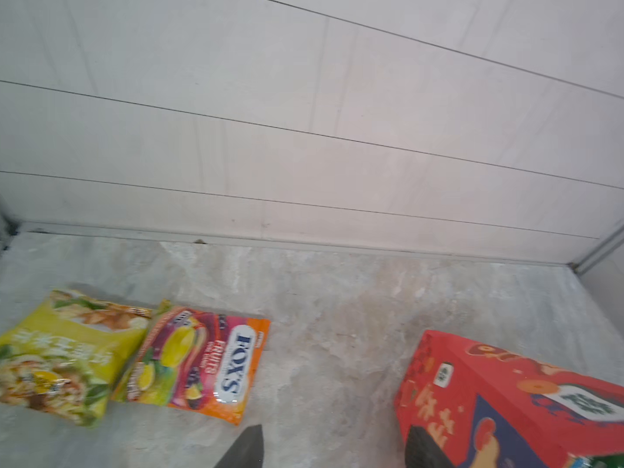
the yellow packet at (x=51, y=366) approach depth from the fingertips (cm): 17
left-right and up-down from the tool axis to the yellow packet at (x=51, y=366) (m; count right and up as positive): (-0.31, -0.14)
